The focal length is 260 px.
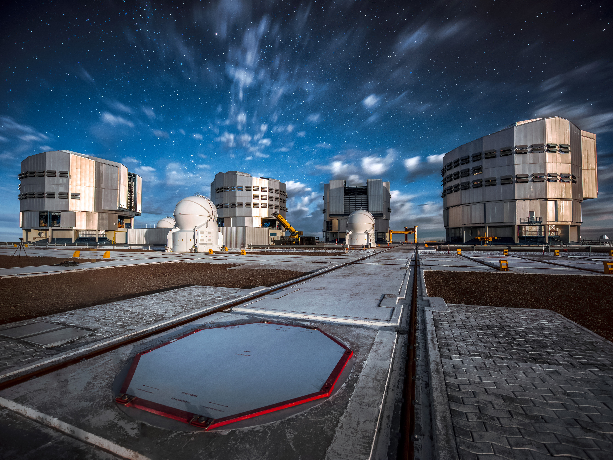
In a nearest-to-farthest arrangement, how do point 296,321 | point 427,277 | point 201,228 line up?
point 296,321, point 427,277, point 201,228

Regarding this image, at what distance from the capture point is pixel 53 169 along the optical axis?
1906 inches

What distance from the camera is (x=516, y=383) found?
7.80 ft

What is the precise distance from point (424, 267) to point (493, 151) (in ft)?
127

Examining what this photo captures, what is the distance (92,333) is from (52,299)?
3772 millimetres

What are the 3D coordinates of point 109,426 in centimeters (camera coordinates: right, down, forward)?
(-137, 137, 184)

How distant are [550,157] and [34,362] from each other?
53647mm

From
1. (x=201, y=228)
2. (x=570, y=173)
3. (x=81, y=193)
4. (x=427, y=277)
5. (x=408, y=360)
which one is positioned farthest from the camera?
(x=81, y=193)

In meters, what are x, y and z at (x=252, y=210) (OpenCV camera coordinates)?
(-11.79, -4.17, 57.21)

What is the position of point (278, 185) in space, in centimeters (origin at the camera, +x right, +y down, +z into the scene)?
(-648, -1071, 6207)

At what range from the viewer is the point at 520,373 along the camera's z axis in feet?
8.37

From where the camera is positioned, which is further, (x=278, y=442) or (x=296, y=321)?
(x=296, y=321)

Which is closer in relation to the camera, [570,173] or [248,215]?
[570,173]

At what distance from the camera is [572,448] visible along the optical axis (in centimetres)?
158

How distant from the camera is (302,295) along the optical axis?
6318 mm

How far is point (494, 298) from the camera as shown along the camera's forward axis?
6004mm

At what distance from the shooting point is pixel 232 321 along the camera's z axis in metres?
4.32

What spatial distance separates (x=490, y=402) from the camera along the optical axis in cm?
209

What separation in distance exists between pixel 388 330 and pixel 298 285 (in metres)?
4.07

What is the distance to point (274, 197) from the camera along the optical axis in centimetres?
6095

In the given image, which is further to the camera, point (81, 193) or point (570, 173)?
point (81, 193)

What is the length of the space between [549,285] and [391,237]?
52779 millimetres

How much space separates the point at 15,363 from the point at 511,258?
2367cm
